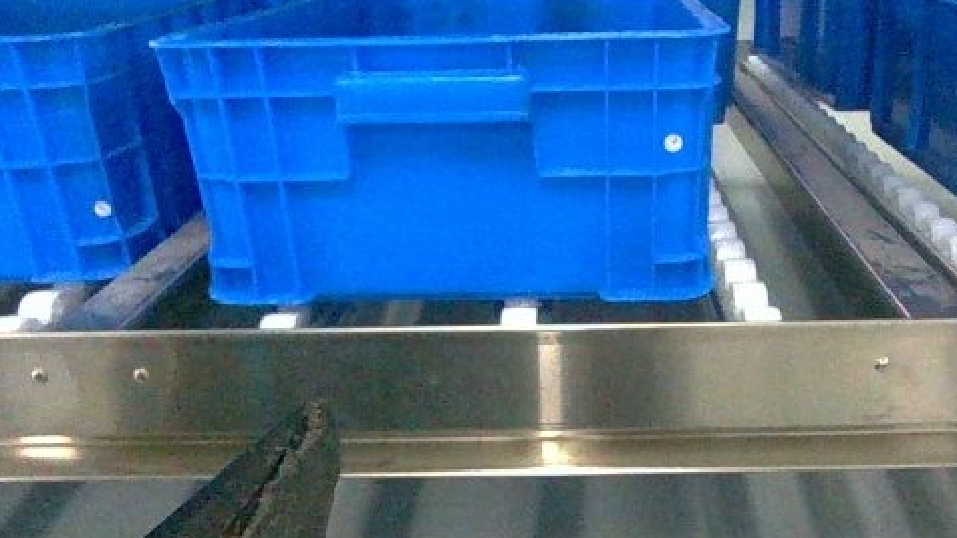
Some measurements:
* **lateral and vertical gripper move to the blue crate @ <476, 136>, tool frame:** left by 7.5 centimetres; down by 10.3 centimetres
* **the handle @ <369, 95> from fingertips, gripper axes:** left by 12.9 centimetres; down by 7.6 centimetres; forward by 33.0 centimetres
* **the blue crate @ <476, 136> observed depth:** 44.7 centimetres
